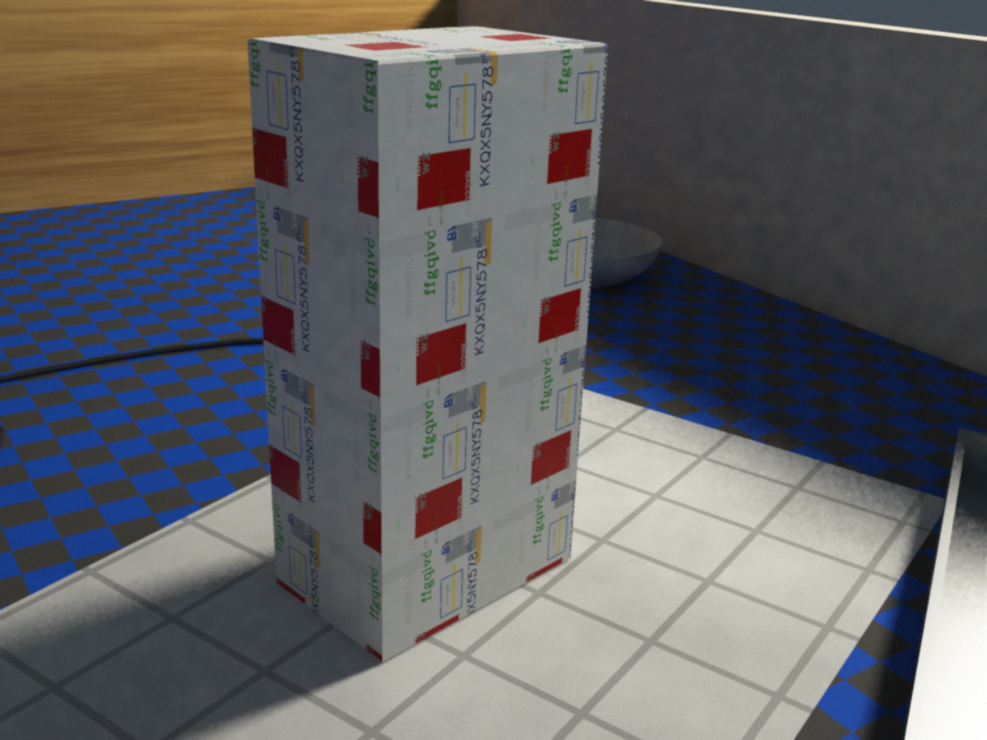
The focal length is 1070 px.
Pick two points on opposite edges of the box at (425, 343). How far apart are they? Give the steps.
Physical size ≈ 10.4 cm
Opposite edges: (264, 352), (586, 335)
Apparent size = √((586 − 264)² + (352 − 335)²) = 322 px
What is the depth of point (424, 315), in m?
0.299
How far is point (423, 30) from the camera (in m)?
0.336
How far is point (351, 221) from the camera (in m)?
0.286
